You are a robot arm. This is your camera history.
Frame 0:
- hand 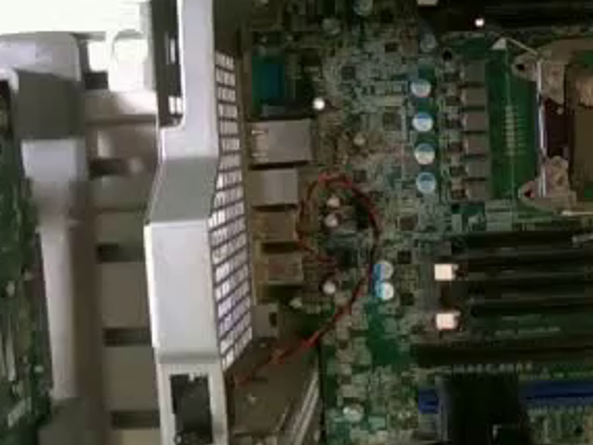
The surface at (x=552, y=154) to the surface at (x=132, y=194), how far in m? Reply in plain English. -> Roughly 0.193 m.
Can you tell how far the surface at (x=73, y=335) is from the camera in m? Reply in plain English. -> About 0.401 m.
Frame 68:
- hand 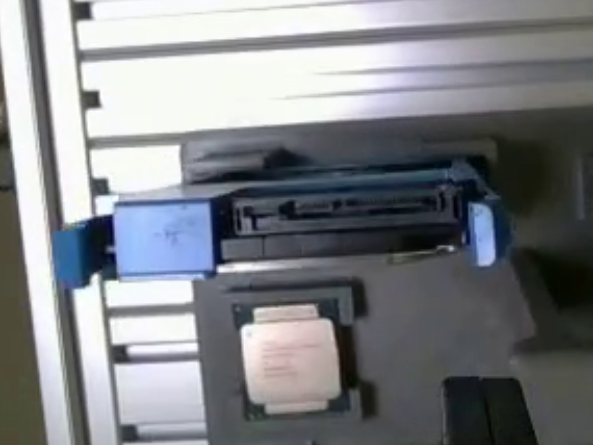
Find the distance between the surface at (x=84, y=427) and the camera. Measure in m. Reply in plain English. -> Approximately 0.426 m.
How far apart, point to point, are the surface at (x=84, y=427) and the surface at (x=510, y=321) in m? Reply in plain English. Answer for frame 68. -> approx 0.215 m
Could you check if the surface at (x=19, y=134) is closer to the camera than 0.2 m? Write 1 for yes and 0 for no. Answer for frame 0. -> 0
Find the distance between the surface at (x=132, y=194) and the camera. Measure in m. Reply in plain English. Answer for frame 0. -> 0.393 m from the camera.
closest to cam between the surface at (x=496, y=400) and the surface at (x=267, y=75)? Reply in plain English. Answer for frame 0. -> Pretty sure it's the surface at (x=496, y=400).
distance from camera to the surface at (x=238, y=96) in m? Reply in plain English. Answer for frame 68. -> Around 0.375 m.
